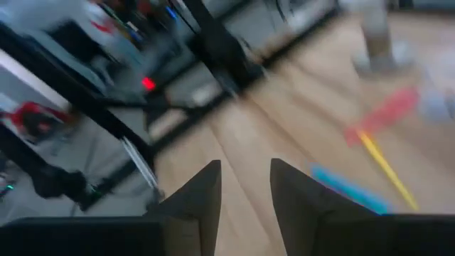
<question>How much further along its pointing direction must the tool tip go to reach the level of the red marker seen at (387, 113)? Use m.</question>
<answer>Roughly 0.275 m ahead of the tips.</answer>
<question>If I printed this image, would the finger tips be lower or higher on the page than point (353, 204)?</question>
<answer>In the image, the finger tips appear higher than point (353, 204).</answer>
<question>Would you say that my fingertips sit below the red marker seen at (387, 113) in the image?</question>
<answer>Yes.</answer>
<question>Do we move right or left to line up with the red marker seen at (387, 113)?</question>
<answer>Right, as far as I can tell.</answer>
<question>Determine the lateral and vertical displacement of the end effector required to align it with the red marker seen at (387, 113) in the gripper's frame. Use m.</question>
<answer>Move the gripper 0.263 m to the right and 0.054 m down.</answer>
